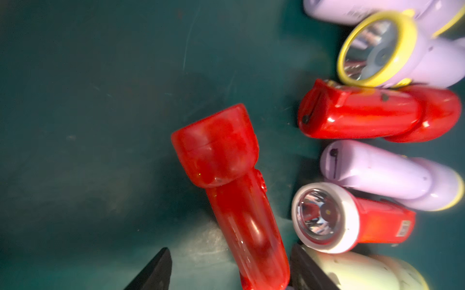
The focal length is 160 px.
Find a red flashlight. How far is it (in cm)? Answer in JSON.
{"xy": [412, 114], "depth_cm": 12.1}
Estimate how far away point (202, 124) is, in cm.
7.3
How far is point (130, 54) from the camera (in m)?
0.10
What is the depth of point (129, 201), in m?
0.11
